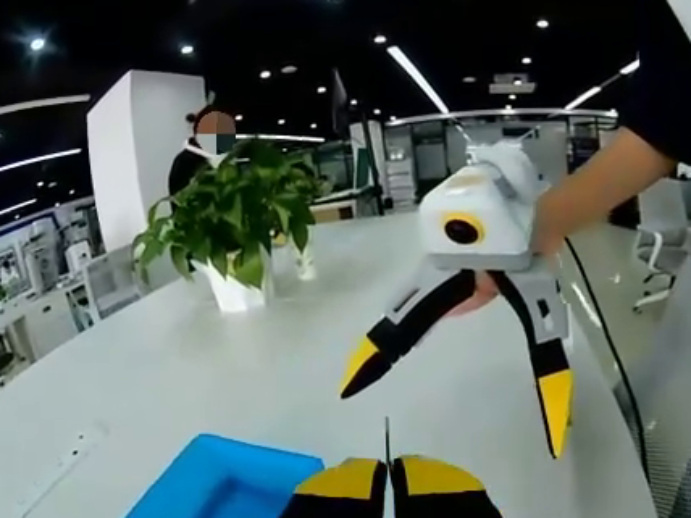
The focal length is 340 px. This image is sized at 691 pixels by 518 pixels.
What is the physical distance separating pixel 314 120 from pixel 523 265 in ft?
17.649

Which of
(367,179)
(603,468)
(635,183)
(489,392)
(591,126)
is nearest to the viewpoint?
(603,468)

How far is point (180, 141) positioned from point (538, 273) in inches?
144.61

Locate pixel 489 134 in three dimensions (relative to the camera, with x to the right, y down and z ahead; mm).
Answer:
(2258, -2089, 4928)

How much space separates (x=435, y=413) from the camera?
11.44 inches

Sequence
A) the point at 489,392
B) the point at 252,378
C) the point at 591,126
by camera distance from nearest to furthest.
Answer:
the point at 489,392 → the point at 252,378 → the point at 591,126

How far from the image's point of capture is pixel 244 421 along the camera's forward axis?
32.8cm

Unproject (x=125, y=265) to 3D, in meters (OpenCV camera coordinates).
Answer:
(-1.699, -0.011, 2.228)

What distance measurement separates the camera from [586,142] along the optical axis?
4377 mm

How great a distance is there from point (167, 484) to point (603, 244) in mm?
4304

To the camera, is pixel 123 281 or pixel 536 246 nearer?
pixel 536 246

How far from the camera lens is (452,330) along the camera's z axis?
0.448m

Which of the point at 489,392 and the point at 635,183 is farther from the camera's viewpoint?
the point at 489,392

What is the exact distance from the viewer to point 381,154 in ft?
17.739

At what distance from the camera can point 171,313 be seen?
76.7cm

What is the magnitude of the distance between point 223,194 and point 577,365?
599mm

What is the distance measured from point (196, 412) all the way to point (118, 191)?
336.7cm

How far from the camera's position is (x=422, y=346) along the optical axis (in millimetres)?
423

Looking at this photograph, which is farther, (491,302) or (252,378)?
(491,302)

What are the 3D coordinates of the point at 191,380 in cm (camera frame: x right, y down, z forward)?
(-22.8, 16.6, 43.5)

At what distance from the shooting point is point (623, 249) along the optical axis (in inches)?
113.33

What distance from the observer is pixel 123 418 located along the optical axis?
35.1 cm

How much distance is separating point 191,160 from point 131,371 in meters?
1.339
